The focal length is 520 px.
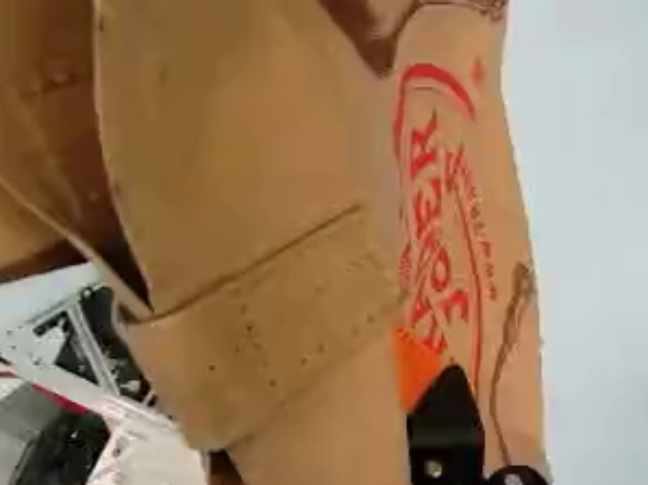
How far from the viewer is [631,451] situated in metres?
1.218

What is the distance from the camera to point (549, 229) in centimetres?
110.9

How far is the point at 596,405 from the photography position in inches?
47.19

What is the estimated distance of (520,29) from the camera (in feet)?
3.329

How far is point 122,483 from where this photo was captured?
0.673 meters

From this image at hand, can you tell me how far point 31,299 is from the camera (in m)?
1.232

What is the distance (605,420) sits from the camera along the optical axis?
1.206m

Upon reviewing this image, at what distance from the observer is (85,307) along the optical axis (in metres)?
0.790

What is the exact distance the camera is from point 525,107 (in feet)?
3.456
